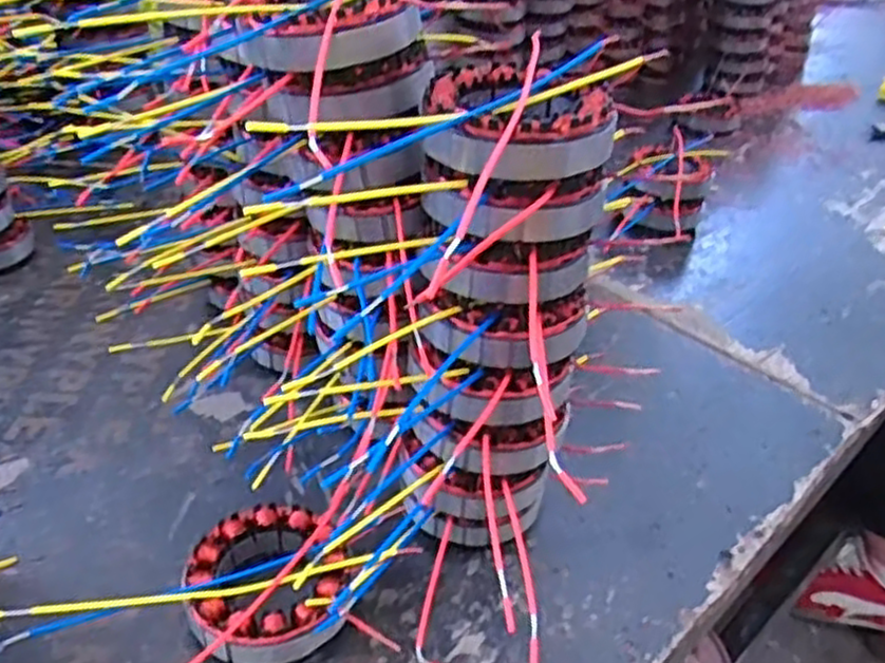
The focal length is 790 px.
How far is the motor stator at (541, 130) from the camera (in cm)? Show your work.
Opposite edges: (423, 102), (616, 129)
Real span ≈ 8.8 cm
Span in the image = √((616 - 423)² + (129 - 102)²) = 195 px
Depth = focal length · real span / span in the image = 790 · 8.8 / 195 = 35.7 cm
